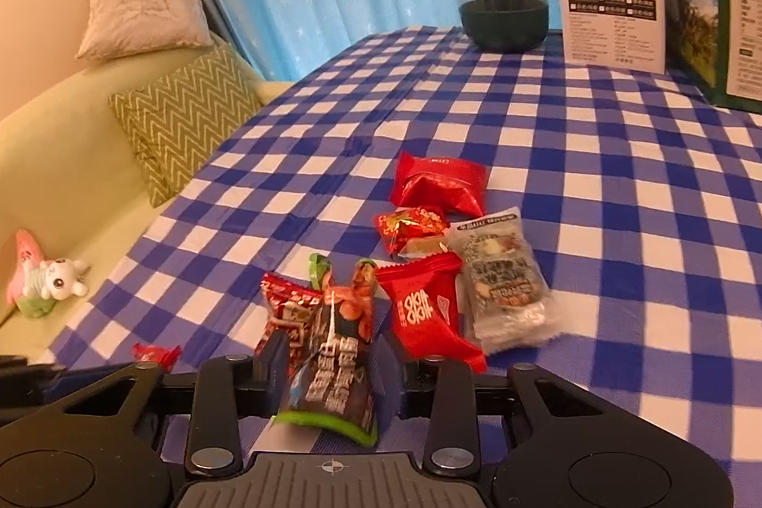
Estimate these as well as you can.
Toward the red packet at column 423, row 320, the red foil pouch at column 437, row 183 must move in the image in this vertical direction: down.
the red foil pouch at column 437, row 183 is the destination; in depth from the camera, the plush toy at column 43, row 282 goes closer
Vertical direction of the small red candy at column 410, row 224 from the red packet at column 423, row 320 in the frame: up
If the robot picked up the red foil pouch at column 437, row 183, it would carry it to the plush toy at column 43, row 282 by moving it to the left in the frame.
